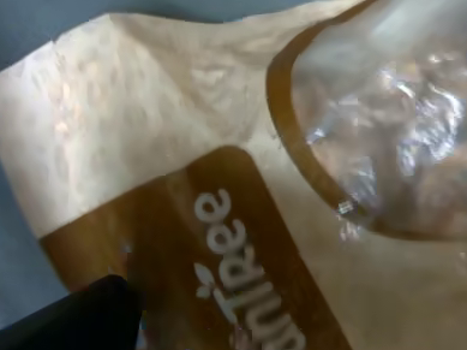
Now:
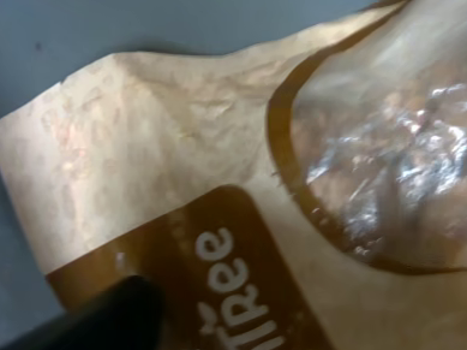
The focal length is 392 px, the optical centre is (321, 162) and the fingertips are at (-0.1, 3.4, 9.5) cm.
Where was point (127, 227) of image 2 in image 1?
[124, 188]
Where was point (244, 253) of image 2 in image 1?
[242, 214]
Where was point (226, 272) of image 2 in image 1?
[224, 233]
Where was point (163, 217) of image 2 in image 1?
[162, 177]
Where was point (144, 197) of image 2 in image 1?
[142, 158]
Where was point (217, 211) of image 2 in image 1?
[217, 171]
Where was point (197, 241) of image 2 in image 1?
[196, 202]
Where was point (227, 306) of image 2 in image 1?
[224, 267]
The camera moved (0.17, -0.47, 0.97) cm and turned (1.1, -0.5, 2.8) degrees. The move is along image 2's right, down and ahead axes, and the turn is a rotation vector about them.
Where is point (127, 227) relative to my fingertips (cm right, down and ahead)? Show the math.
In image 1: (124, 188)
Lens distortion: small
Corrected for the turn = (124, 188) rotated by (-1.1, 0.5, -2.8) degrees = (130, 205)
Disparity in y = 205 − 227 = -22 px
Pixels from centre = 205 − 162 = 43 px
Depth = (focal length × move down − pixels from centre × move ahead) / disparity = (392 × (-0.47) − 43 × 0.97) / (-22) = (-184.24 − 41.71) / (-22) = -225.95 / (-22) = 10.3 cm
Right of the camera = (x − centre x) × depth / focal length = (127 − 321) × 10.3 / 392 = -5.1 cm
Down from the camera = (y − centre y) × depth / focal length = (227 − 162) × 10.3 / 392 = 1.7 cm
From the fingertips = (right, down, depth) − fingertips = (-5.1, 1.7, 10.3) − (-0.1, 3.4, 9.5) = (-5.0, -1.7, 0.8) cm
Would closing now pinch that exact spot? no
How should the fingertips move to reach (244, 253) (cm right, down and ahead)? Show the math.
In image 1: (242, 214)
Lens distortion: small
Corrected for the turn = (242, 214) rotated by (-1.1, 0.5, -2.8) degrees = (248, 225)
Disparity in y = 225 − 253 = -28 px
Pixels from centre = 225 − 162 = 63 px
Depth = (focal length × move down − pixels from centre × move ahead) / disparity = (392 × (-0.47) − 63 × 0.97) / (-28) = (-184.24 − 61.11) / (-28) = -245.35 / (-28) = 8.8 cm
Right of the camera = (x − centre x) × depth / focal length = (244 − 321) × 8.8 / 392 = -1.7 cm
Down from the camera = (y − centre y) × depth / focal length = (253 − 162) × 8.8 / 392 = 2.0 cm
From the fingertips = (right, down, depth) − fingertips = (-1.7, 2.0, 8.8) − (-0.1, 3.4, 9.5) = (-1.6, -1.4, -0.7) cm
Would closing now pinch that exact spot? maybe
